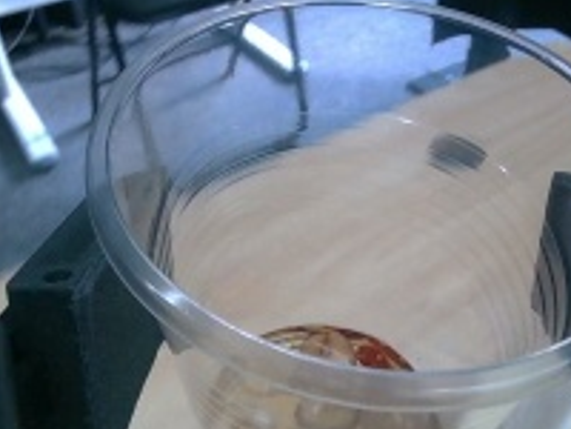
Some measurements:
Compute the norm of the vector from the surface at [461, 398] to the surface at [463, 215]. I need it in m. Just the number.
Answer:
0.086
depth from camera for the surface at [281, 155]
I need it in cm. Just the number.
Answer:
14.1
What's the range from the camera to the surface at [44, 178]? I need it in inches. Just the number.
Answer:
60.1
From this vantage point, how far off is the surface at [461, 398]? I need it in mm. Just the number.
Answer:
59
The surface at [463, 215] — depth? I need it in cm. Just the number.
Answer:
14.0
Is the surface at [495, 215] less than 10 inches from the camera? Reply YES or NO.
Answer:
YES
